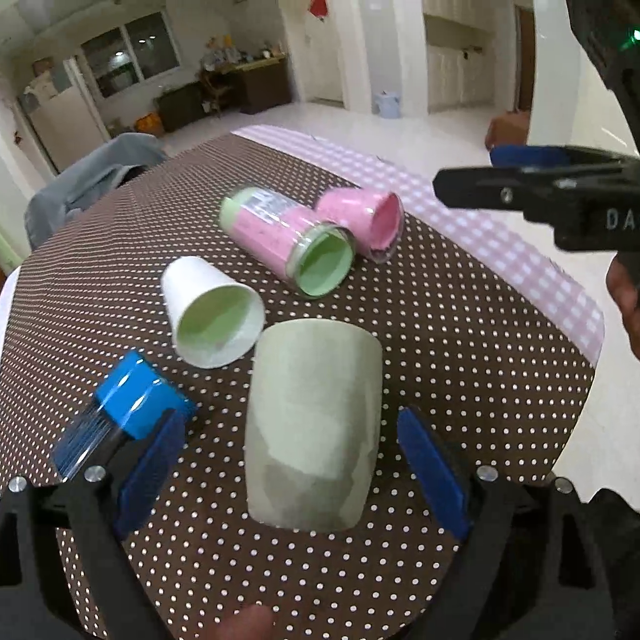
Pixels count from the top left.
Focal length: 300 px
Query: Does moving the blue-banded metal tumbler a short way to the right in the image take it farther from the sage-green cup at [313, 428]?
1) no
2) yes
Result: 1)
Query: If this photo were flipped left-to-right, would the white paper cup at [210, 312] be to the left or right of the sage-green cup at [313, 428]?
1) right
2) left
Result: 1)
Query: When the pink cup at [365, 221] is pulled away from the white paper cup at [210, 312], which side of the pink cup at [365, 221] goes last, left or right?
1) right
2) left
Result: 2)
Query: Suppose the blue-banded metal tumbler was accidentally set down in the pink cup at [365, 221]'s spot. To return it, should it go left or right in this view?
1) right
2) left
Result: 2)
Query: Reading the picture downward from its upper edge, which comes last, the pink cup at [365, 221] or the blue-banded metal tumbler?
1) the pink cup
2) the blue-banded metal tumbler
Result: 2)
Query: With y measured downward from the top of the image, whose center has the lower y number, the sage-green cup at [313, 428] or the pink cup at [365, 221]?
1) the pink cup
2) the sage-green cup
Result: 1)
